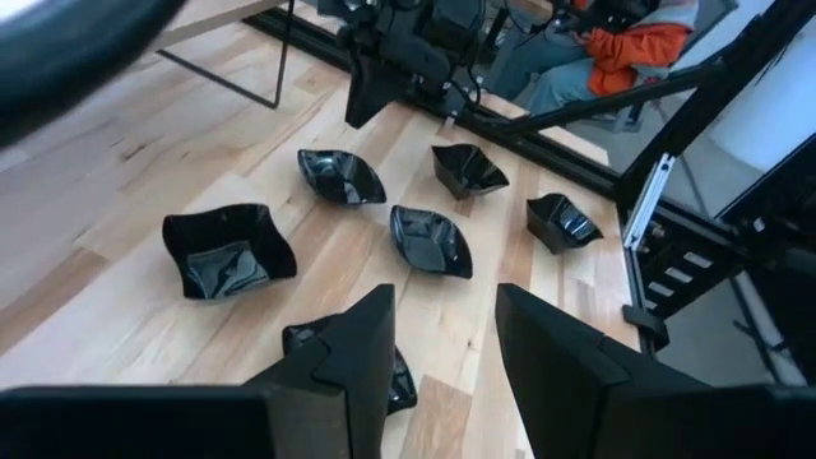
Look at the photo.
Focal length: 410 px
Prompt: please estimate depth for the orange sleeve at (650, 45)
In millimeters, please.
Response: 1804 mm

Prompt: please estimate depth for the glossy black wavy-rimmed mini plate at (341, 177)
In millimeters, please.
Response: 453 mm

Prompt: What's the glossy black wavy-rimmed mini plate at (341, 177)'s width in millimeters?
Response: 84 mm

